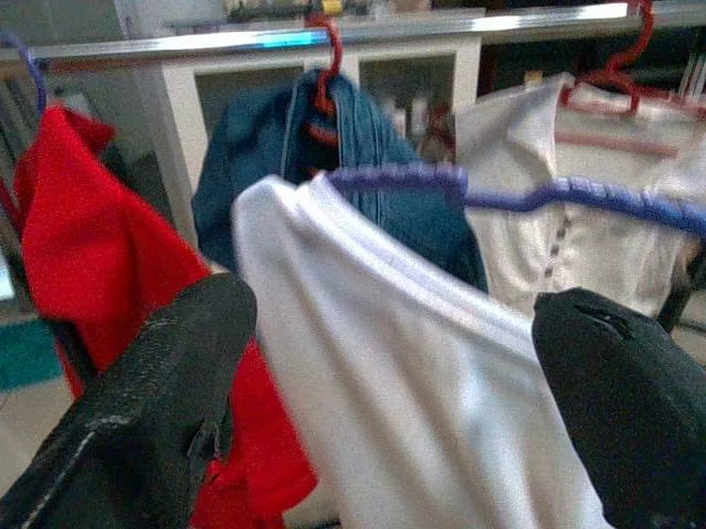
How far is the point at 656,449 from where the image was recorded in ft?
0.212

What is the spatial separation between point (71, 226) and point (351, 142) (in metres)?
0.230

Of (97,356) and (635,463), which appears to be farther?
(97,356)

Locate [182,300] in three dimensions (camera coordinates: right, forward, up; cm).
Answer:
(-3.2, 8.2, -0.7)

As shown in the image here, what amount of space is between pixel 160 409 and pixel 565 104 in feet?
1.745

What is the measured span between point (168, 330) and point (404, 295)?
119 mm

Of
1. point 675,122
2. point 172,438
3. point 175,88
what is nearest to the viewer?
point 172,438

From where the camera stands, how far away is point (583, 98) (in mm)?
480

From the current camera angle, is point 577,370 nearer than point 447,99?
Yes

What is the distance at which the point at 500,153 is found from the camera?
528 mm

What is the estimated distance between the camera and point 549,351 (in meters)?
0.097

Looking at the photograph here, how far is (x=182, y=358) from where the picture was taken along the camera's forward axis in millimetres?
66

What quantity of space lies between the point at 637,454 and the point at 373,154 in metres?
0.316

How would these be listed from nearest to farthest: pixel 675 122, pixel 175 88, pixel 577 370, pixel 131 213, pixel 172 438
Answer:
pixel 172 438 → pixel 577 370 → pixel 131 213 → pixel 675 122 → pixel 175 88

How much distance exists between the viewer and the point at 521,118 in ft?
1.650

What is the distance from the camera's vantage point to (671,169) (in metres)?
0.462

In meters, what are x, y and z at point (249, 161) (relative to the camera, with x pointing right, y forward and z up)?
(-0.106, 0.439, 0.101)

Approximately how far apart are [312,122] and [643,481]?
37.9cm

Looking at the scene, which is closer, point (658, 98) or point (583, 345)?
point (583, 345)

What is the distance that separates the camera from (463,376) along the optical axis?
0.171 metres

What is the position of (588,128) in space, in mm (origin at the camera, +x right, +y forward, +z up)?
(252, 488, 149)

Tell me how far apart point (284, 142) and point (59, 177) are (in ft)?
0.586

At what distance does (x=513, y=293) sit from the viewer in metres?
0.481
